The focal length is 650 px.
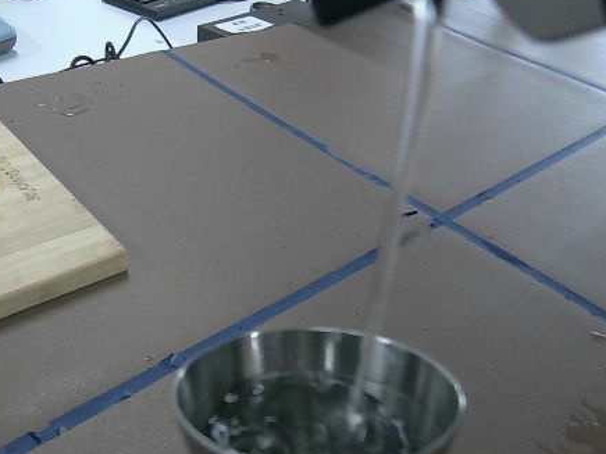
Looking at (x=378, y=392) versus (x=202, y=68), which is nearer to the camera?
(x=378, y=392)

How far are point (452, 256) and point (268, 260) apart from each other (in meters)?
0.138

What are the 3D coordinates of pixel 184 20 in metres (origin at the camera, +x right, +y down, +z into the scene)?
(-0.208, -0.361, 1.130)

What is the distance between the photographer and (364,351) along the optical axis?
0.435 ft

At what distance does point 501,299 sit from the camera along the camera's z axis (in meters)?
0.454

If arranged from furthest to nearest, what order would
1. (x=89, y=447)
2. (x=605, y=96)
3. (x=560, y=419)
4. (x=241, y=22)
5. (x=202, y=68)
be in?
(x=241, y=22) → (x=605, y=96) → (x=202, y=68) → (x=560, y=419) → (x=89, y=447)

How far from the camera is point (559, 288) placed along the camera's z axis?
474 mm

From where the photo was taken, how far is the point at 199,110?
2.076 feet

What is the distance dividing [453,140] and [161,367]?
0.398 metres

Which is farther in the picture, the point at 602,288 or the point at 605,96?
the point at 605,96

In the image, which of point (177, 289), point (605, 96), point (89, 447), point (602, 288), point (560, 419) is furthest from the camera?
point (605, 96)

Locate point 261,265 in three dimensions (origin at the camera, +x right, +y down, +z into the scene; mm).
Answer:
(-29, 27, 449)

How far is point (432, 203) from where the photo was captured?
1.792 ft

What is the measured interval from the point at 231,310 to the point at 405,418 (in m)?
0.291

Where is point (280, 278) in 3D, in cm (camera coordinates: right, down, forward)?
(-1.6, 3.5, 44.0)

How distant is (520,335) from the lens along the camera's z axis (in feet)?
1.397

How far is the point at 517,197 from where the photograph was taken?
57.2 centimetres

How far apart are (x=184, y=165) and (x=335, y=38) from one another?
1.256ft

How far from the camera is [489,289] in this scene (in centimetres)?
46.1

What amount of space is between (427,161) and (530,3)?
52.9cm

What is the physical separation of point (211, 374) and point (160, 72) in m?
0.615

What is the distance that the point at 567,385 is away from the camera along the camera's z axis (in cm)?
39.5

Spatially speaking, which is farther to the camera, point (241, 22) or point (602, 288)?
point (241, 22)
